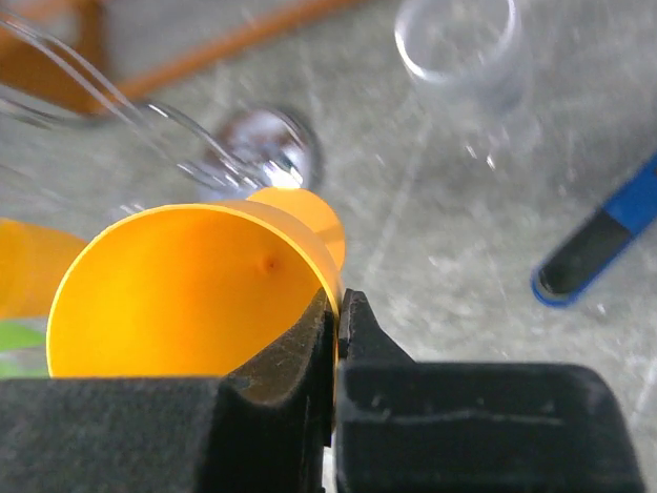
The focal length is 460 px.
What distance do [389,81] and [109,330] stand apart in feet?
1.154

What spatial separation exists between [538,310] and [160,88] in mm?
500

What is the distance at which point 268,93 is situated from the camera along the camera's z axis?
49.6 centimetres

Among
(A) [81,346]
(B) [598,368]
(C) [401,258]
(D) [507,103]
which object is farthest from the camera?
(C) [401,258]

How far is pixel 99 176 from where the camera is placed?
611 mm

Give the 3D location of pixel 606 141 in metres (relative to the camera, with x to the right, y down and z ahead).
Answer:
(0.214, -0.081, 0.334)

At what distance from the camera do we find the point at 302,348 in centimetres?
9.3

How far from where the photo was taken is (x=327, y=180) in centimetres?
44.7

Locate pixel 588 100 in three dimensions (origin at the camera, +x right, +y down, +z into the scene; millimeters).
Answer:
(205, -115, 344)

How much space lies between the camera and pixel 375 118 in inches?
16.98

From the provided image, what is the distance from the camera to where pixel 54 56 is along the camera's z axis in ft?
1.876

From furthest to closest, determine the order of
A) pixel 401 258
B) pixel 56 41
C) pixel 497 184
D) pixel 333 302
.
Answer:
pixel 56 41 > pixel 401 258 > pixel 497 184 > pixel 333 302

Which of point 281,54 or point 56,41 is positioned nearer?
point 281,54

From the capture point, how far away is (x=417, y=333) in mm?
386

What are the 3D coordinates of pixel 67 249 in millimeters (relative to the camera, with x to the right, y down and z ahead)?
(-229, 3, 417)

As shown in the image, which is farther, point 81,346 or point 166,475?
point 81,346

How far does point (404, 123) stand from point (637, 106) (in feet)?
0.614

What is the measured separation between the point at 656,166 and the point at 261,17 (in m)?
0.422

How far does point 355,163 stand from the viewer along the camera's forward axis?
0.435 m

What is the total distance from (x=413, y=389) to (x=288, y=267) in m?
0.167

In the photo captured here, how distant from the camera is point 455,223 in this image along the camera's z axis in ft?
1.255

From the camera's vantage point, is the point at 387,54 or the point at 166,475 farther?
the point at 387,54

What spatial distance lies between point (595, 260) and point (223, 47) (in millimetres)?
436
